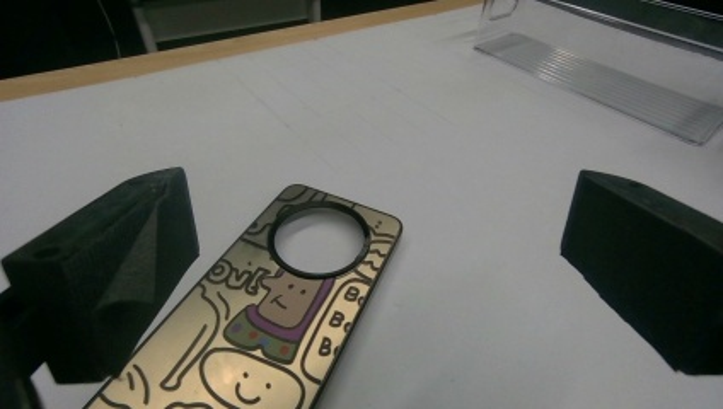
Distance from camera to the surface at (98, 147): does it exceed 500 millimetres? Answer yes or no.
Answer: No.
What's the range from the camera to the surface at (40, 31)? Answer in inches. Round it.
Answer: 51 inches.
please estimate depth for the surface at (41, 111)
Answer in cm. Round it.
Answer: 31 centimetres.
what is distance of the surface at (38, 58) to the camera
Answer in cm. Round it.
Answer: 132 centimetres.
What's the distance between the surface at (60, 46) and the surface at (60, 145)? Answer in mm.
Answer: 1411 millimetres.
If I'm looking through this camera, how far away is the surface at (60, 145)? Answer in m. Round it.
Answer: 0.29 metres.
